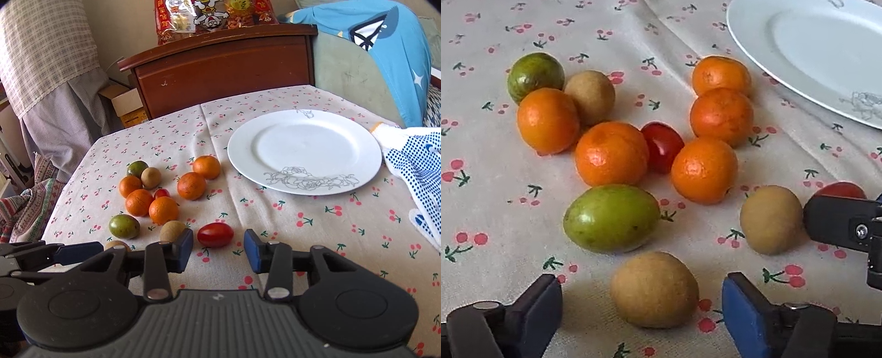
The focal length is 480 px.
**How far is the brown fruit seen at (655, 289) away from point (848, 311)?
a) 3.6 centimeters b) 17.4 centimeters c) 38.1 centimeters d) 7.9 centimeters**
d

**Given the brown fruit seen at (655, 289) and point (499, 181), return the one farther from the camera.
a) the brown fruit seen at (655, 289) b) point (499, 181)**
b

**Tell me how far into the scene point (848, 311) sits, measured from the camera.
a) 17.1 centimeters b) 7.8 centimeters c) 3.5 centimeters d) 37.5 centimeters**
a

**camera to point (793, 158) distance pls
a) 23.2 centimeters b) 12.5 centimeters c) 6.7 centimeters d) 43.2 centimeters**
a

**How much farther than point (504, 169) is point (646, 30) from the camera?
a) 9.5 centimeters b) 5.1 centimeters**
a

